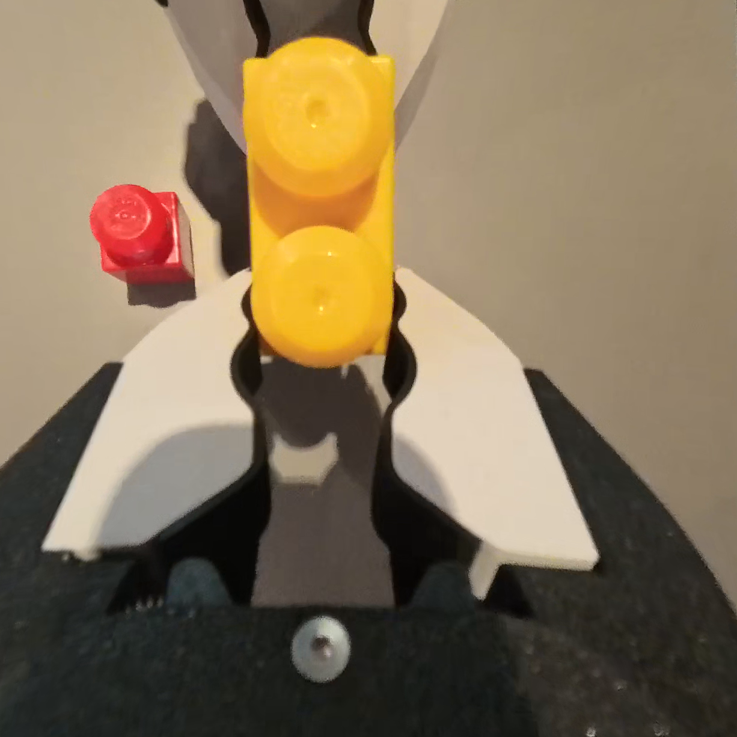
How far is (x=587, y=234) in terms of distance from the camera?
26.9 cm

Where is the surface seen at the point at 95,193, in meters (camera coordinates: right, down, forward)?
(-0.132, -0.085, 0.214)

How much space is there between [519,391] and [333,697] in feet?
0.19

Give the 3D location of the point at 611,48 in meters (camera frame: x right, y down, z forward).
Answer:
(0.137, -0.184, 0.270)

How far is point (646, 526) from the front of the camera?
7.3cm

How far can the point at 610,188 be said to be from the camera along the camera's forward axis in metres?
0.27

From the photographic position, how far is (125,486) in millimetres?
69

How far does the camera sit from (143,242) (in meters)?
0.17

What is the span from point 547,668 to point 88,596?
0.167ft

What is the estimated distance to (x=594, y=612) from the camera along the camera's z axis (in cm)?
6.3

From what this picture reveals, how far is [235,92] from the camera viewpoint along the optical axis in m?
0.13

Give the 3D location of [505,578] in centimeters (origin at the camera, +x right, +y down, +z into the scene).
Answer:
(1.7, 2.6, 6.8)

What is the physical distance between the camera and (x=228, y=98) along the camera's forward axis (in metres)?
0.13

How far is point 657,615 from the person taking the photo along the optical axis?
0.06 m
